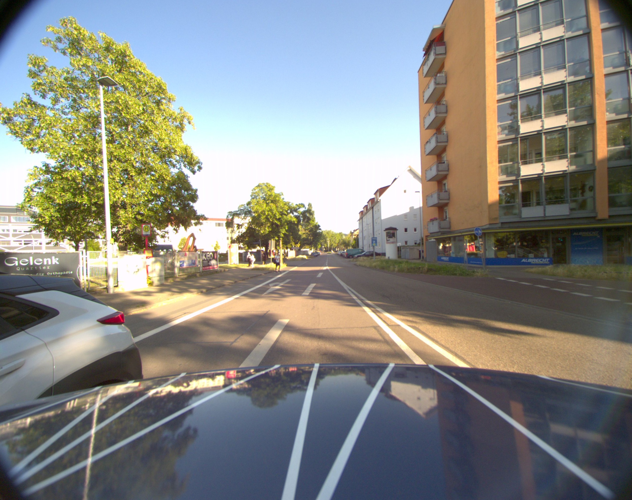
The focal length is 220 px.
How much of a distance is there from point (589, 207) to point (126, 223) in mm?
26512

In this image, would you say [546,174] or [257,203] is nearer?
[546,174]

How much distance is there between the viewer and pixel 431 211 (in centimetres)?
2507

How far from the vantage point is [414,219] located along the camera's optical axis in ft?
154

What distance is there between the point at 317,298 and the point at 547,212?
16272 mm

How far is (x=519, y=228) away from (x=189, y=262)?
72.0 feet

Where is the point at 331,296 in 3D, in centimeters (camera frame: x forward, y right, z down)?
(852, 56, 167)

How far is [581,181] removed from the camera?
1433cm

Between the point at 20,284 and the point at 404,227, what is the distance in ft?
161

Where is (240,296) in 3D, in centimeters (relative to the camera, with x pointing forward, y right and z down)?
(921, -319, 181)

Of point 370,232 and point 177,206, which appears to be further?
point 370,232

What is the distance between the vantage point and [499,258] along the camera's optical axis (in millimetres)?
15983

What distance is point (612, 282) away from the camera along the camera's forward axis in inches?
386

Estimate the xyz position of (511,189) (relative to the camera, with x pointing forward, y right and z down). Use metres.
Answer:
(15.95, 13.94, -4.51)

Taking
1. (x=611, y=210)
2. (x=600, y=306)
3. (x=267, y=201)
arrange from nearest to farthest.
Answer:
(x=600, y=306) < (x=611, y=210) < (x=267, y=201)

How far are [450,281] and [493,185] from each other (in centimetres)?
877

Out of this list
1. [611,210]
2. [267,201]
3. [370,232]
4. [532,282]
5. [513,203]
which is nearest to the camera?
[532,282]

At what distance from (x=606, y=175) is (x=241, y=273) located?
25845mm

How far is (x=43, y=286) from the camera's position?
7392 mm

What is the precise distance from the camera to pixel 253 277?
51.8ft

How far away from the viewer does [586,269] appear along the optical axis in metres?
12.0

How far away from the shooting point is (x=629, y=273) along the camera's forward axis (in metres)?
10.0
